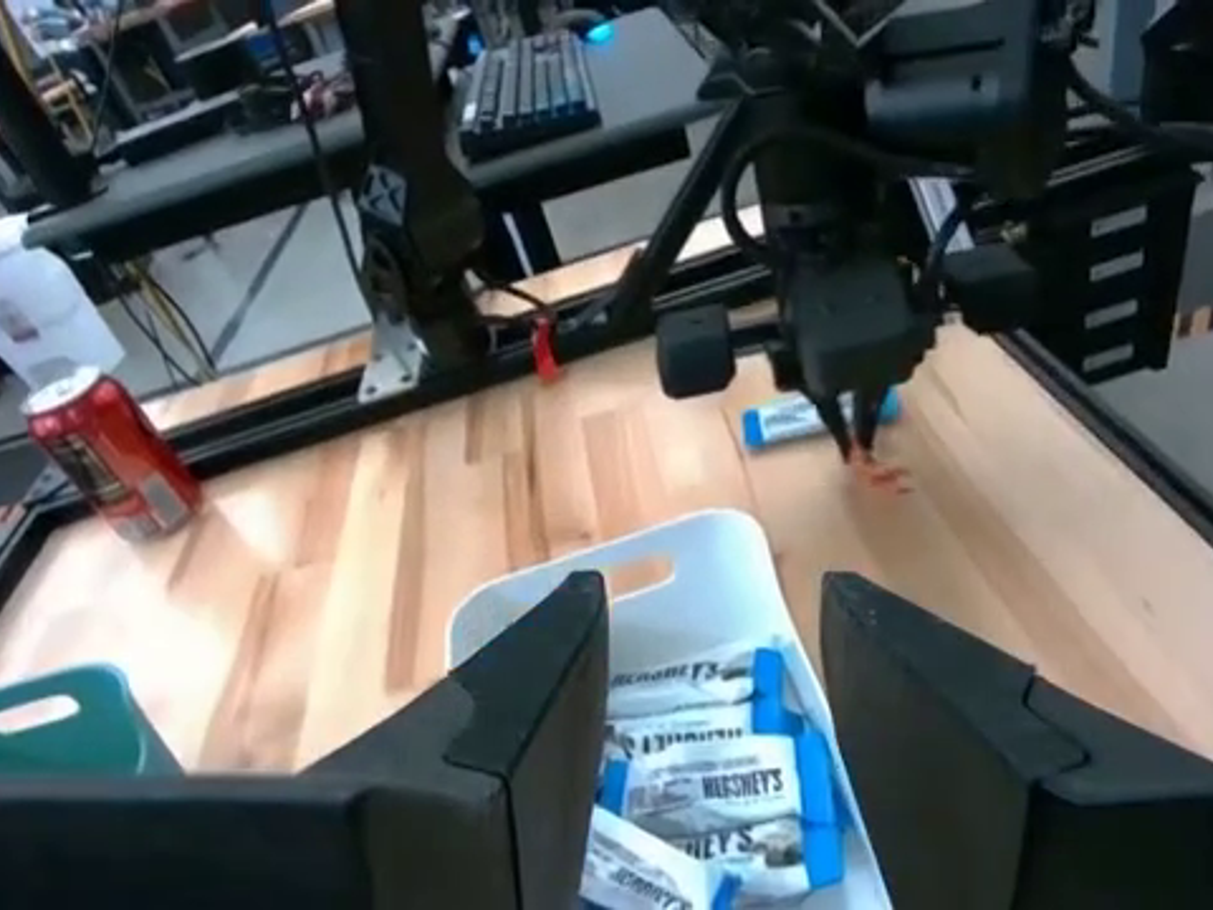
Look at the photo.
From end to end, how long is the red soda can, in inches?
About 5.1 inches, I think.

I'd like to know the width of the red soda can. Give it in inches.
Something like 2.6 inches.

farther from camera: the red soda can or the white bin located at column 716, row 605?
Probably the red soda can.

